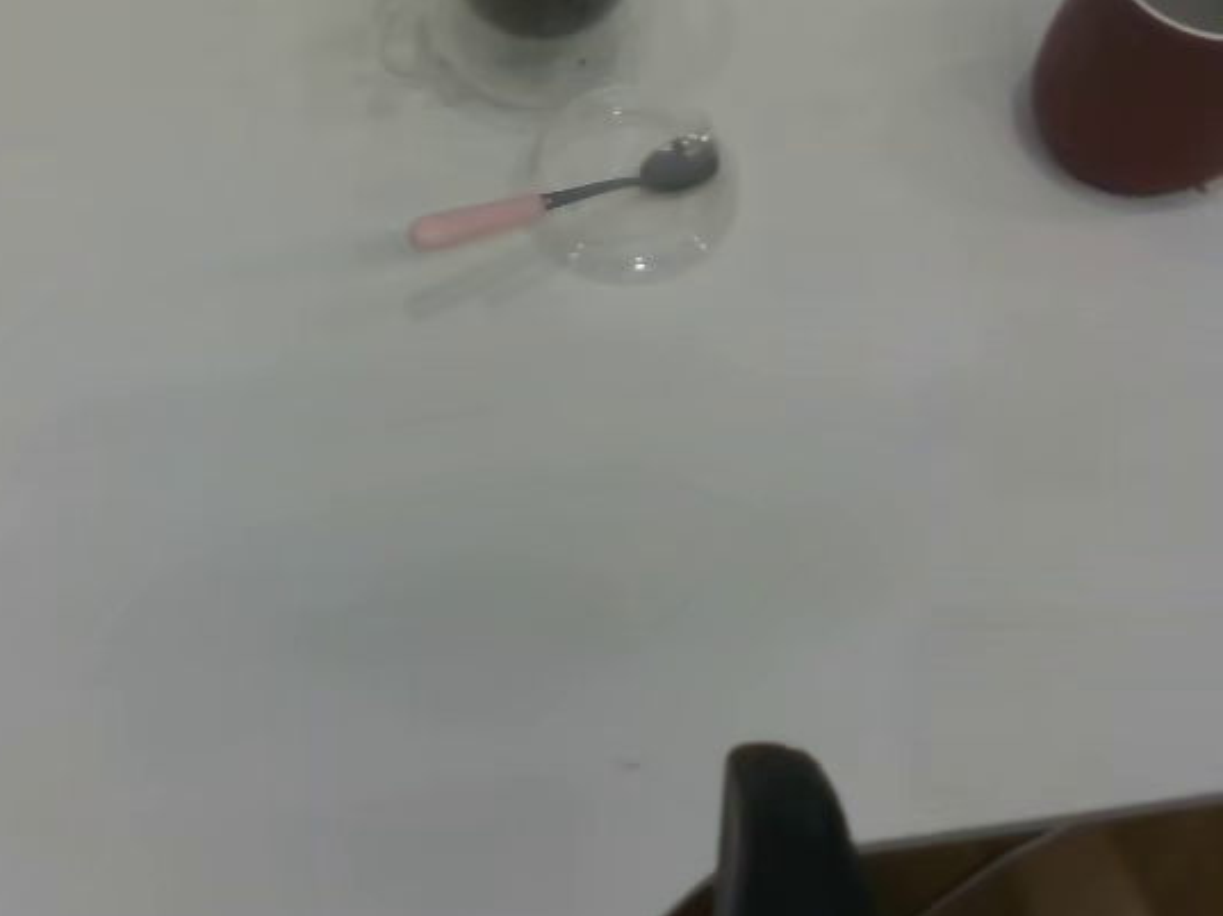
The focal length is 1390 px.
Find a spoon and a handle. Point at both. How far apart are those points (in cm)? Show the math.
Spoon: at (684, 165), depth ~ 57.2 cm
Handle: at (445, 229), depth ~ 56.1 cm
Difference across the image ~ 10.1 cm
Depth difference = 57.2 - 56.1 = 1.1 cm
Distance = sqrt(difference across the image**2 + depth difference**2) = sqrt(10.1**2 + 1.1**2) = 10.2 cm
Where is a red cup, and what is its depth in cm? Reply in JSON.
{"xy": [1128, 69], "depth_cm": 51.0}
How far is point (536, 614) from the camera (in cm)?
49.5
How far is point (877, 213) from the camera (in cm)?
56.5
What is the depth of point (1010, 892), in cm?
112.5
